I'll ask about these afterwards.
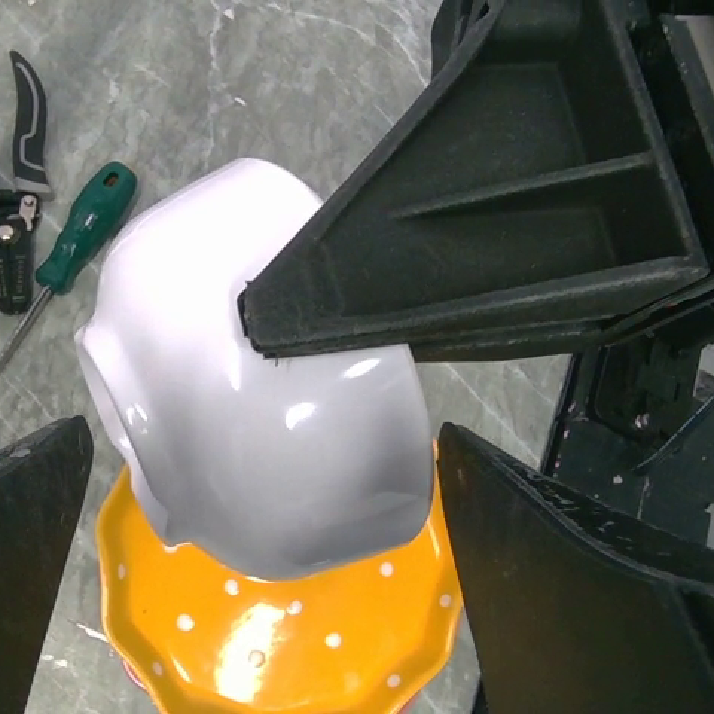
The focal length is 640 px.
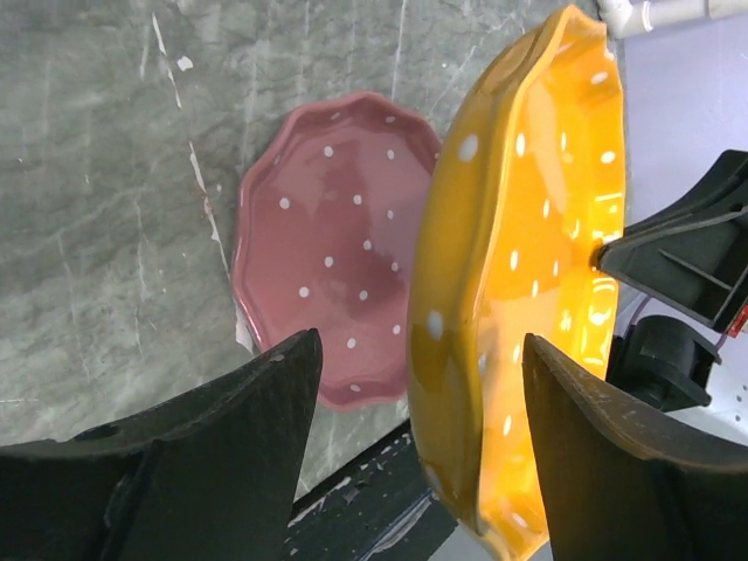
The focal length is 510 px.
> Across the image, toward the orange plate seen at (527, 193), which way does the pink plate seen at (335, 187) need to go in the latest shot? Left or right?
right
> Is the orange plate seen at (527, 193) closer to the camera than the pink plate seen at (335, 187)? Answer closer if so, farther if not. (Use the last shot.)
closer
